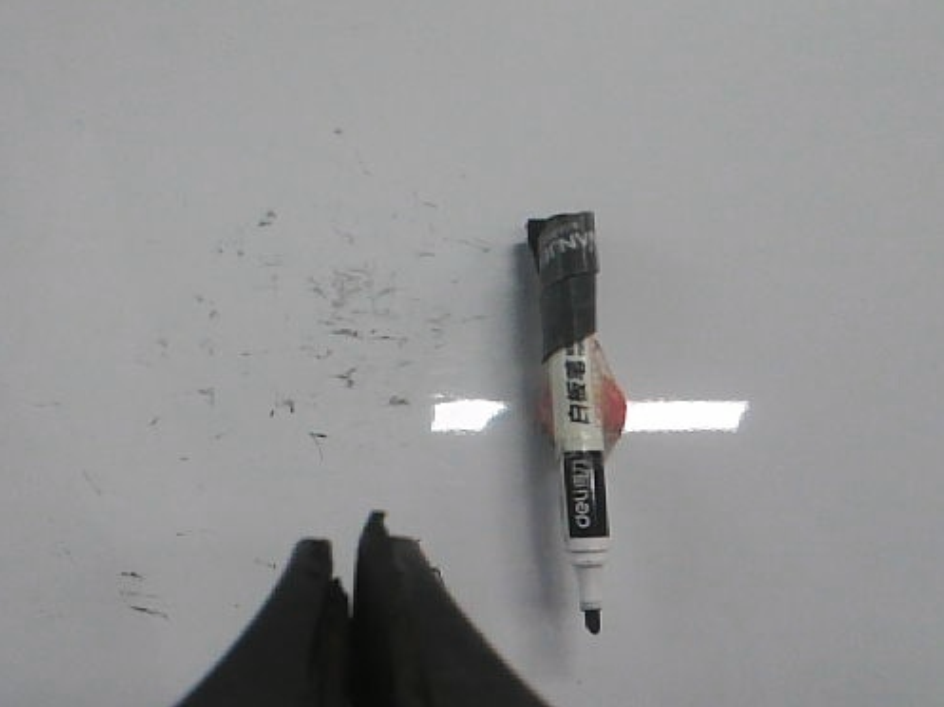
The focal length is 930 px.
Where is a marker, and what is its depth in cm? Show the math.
Location: (563, 240)
Edge pixels: (559, 214), (597, 631)
Size in the image = √((597 - 559)² + (631 - 214)²) = 419 px
Real size ≈ 13.7 cm
Depth = focal length × real size / size in the image = 930 × 13.7 / 419 = 30.4 cm
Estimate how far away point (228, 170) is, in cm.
33.9
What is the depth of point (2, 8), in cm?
35.1
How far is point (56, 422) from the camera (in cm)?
33.0
